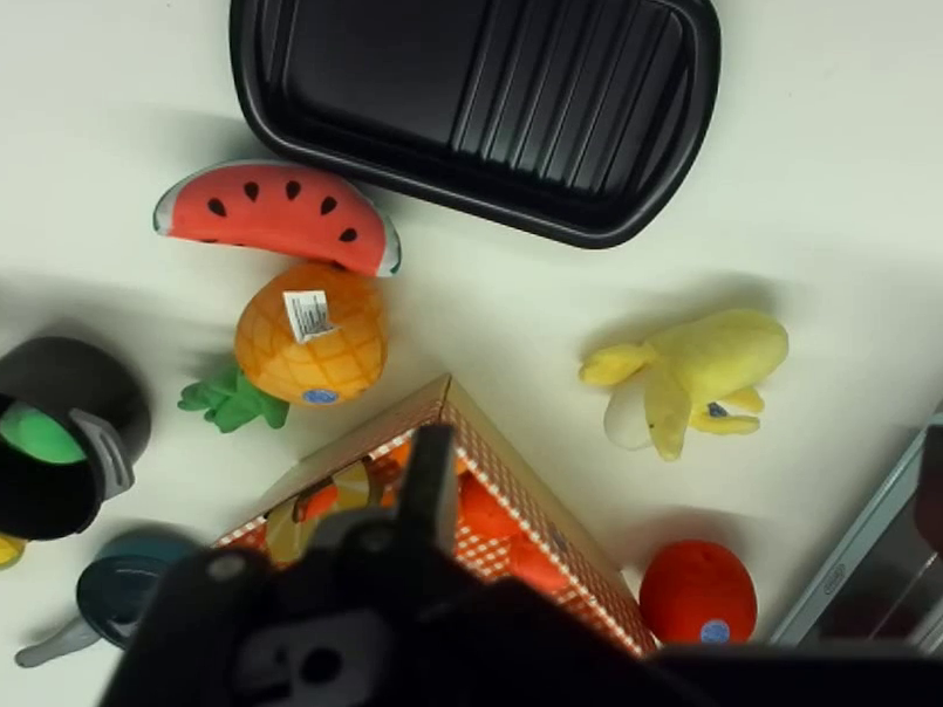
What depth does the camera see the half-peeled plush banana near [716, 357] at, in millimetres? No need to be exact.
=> 511 mm
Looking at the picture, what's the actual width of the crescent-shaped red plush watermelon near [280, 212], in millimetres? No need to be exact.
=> 50 mm
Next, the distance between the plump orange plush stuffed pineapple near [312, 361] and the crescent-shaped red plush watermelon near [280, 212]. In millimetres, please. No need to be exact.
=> 85 mm
